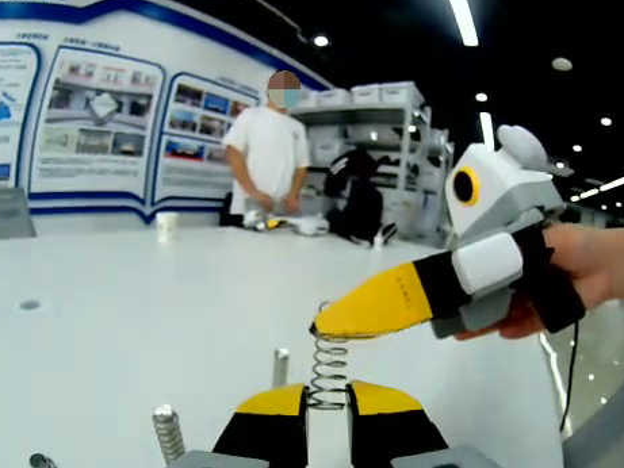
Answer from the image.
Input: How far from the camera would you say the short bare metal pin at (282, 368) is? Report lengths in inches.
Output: The camera is 7.9 in from the short bare metal pin at (282, 368).
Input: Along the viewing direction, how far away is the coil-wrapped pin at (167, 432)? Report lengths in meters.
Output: Looks like 0.116 m.
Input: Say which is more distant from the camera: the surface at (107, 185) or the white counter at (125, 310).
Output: The surface at (107, 185) lies farther out.
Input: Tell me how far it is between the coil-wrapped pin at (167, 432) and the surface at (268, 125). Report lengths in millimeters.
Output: roughly 1571 mm
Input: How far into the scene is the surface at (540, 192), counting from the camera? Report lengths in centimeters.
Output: It's 13.2 cm away.
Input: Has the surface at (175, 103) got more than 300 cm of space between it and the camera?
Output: No.
